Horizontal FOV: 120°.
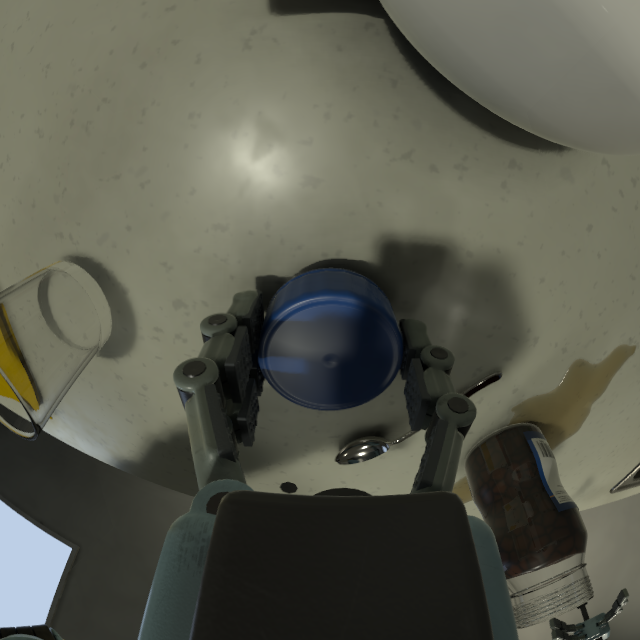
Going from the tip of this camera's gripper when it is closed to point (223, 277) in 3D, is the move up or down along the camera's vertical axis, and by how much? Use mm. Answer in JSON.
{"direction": "up", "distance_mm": 32}

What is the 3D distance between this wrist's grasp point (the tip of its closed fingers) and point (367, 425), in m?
0.099

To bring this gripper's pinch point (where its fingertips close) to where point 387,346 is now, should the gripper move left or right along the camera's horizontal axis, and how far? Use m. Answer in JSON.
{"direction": "right", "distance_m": 0.023}

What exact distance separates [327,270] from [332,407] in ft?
0.214

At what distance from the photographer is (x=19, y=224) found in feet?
0.450

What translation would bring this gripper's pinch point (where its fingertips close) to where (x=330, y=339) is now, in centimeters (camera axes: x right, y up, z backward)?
(-0.1, 0.2, 2.1)

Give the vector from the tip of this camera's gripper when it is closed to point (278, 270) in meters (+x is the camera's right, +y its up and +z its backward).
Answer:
(-0.027, 0.035, -0.009)

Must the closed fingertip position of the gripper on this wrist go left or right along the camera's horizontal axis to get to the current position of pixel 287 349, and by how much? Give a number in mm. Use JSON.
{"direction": "left", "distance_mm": 19}

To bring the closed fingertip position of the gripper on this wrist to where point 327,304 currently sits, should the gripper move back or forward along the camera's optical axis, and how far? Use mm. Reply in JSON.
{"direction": "back", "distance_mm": 29}

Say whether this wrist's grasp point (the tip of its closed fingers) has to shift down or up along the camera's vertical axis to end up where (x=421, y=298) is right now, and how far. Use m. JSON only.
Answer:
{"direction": "up", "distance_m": 0.021}

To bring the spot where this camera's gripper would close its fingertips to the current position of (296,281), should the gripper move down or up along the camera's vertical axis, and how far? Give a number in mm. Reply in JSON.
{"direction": "up", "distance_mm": 27}

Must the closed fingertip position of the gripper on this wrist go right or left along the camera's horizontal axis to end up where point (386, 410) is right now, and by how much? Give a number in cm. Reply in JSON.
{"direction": "right", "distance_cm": 4.1}

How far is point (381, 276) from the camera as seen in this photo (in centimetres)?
15.4

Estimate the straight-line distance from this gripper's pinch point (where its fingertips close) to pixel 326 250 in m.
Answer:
0.044

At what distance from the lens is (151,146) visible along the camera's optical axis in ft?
0.395

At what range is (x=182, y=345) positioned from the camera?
0.182 metres

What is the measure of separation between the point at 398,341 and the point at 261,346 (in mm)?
57

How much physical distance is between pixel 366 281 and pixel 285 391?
0.063 m

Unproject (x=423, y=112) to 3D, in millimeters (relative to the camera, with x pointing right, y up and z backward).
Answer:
(47, 94, -111)

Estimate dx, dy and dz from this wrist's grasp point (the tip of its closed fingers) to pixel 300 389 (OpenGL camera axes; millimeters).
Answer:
(-14, -22, 7)
